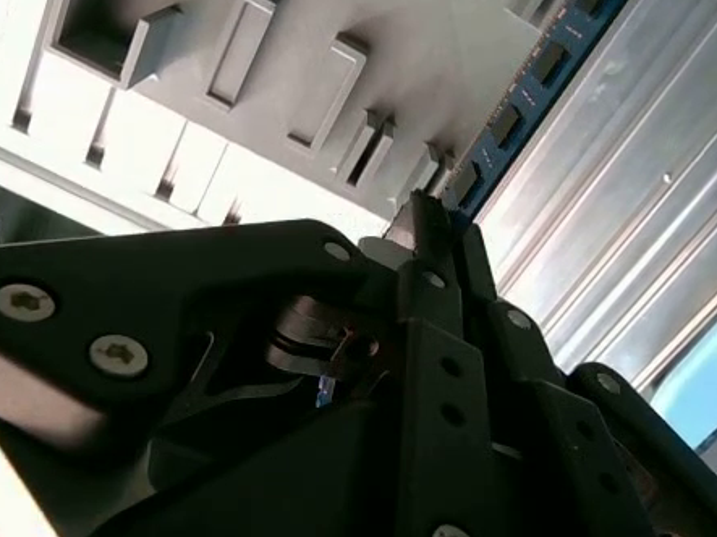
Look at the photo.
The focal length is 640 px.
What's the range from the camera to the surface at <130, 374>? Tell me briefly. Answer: It's about 7.6cm away.
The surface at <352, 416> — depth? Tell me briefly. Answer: Roughly 8.7cm from the viewpoint.
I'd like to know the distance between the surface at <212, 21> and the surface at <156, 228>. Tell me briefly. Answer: 12.4cm
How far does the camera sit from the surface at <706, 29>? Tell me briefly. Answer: About 30.7cm.
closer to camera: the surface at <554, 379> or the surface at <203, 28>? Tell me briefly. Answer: The surface at <554, 379> is nearer.
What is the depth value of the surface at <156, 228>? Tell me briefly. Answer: The surface at <156, 228> sits about 37.6cm away.
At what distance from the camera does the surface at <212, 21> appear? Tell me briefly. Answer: Somewhere near 31.1cm.
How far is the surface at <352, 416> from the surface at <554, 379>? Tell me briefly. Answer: My estimate is 4.7cm.
